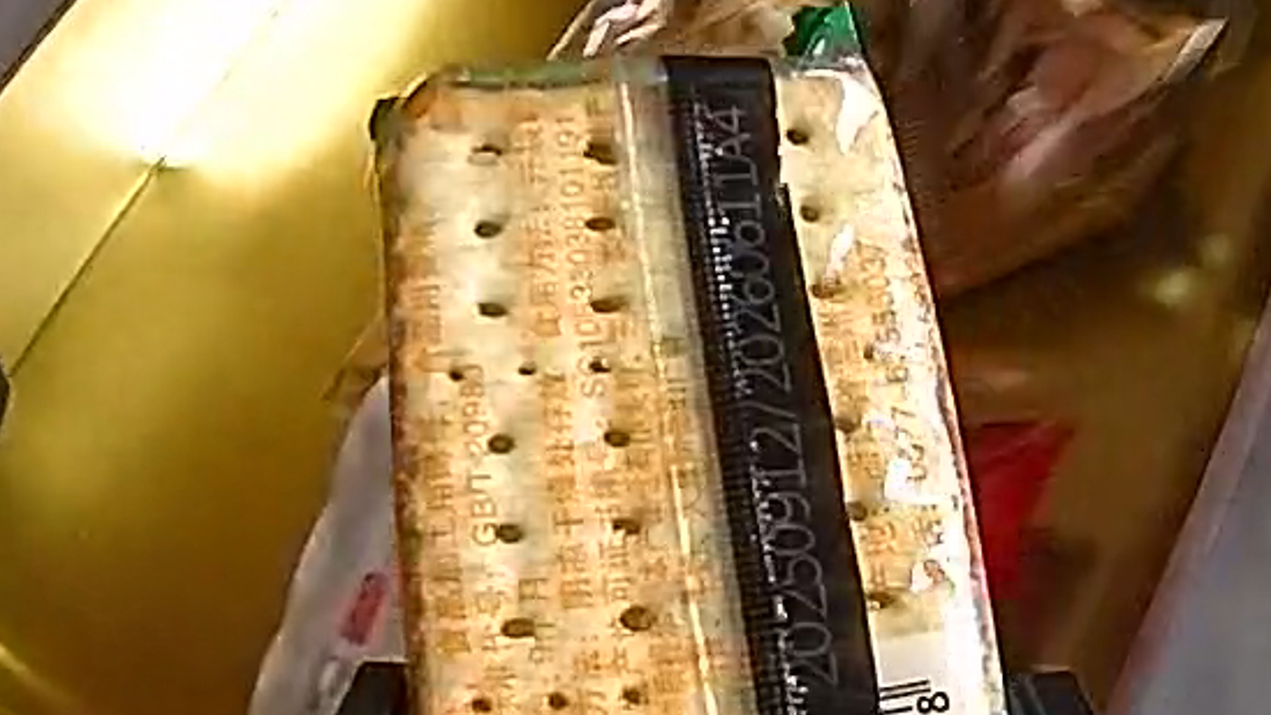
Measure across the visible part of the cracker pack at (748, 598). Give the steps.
True size ≈ 4.5 cm
Endpoints: (411, 629), (983, 577)
Size in the image = √((983 - 411)² + (629 - 577)²) = 574 px
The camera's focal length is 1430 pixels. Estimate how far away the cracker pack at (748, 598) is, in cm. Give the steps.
Depth = focal length · true size / size in the image = 1430 · 4.5 / 574 = 11.2 cm
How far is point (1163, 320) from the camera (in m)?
0.239
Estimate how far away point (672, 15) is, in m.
0.289
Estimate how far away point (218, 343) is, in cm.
30.9
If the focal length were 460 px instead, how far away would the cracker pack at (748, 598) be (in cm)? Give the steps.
Depth = focal length · true size / size in the image = 460 · 4.5 / 574 = 3.6 cm
